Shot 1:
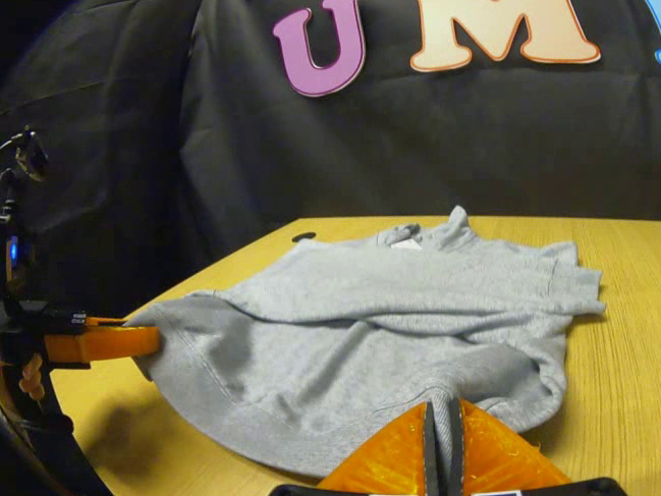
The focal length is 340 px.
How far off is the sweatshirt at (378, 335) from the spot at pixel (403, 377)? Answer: 2.8 inches
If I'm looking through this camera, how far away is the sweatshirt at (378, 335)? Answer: 12.4 inches
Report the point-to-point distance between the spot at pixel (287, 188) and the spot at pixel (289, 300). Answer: 21.4 inches
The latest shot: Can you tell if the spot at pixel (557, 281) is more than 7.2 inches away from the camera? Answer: yes
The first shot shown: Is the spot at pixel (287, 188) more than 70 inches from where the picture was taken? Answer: no
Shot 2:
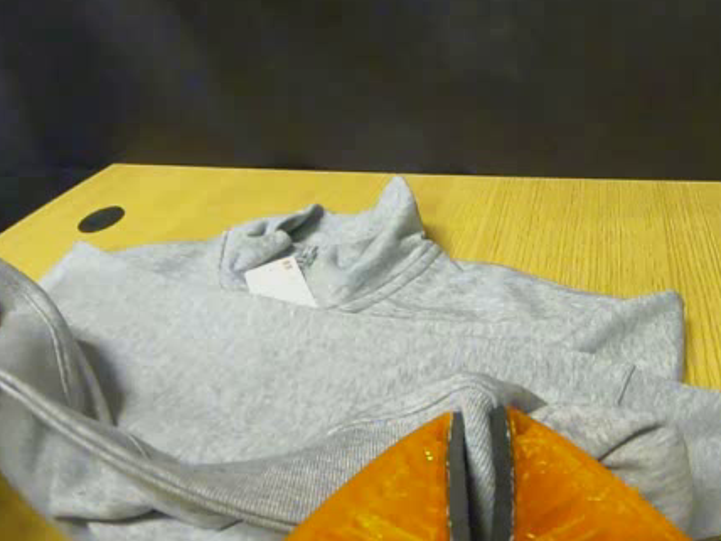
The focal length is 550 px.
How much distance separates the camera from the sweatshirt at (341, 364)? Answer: 11.4 inches
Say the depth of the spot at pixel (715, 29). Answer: 12.0 inches
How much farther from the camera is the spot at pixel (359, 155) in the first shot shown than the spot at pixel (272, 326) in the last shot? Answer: 15.3 inches
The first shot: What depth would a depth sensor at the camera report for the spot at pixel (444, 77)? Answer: 20.9 inches
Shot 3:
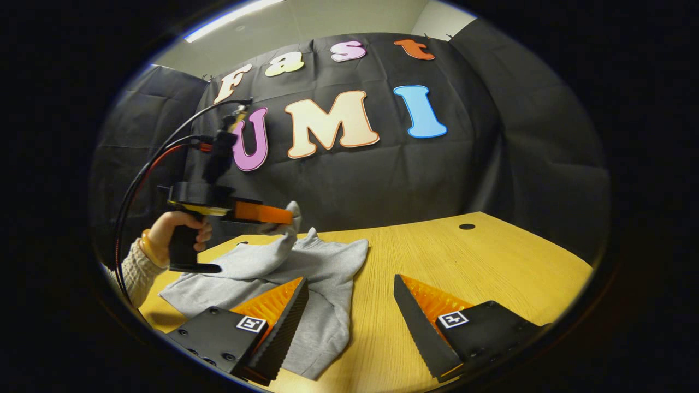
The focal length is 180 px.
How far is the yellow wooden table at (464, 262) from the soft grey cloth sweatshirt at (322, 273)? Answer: 11.3 inches
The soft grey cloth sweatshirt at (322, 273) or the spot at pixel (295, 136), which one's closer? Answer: the soft grey cloth sweatshirt at (322, 273)
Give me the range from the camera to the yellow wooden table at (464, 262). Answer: 10.9 inches
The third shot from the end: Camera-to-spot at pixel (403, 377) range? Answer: 9.8 inches
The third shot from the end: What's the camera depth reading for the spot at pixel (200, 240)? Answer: 42.2 inches
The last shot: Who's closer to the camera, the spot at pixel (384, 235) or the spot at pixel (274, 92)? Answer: the spot at pixel (384, 235)
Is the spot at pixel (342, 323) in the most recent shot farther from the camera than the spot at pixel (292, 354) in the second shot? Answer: no
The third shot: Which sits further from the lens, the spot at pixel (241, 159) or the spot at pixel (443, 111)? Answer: the spot at pixel (241, 159)
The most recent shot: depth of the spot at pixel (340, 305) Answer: 8.5 inches
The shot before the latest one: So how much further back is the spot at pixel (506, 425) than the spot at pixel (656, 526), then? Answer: 2.2 inches
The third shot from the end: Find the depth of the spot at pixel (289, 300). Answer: 16.2 inches
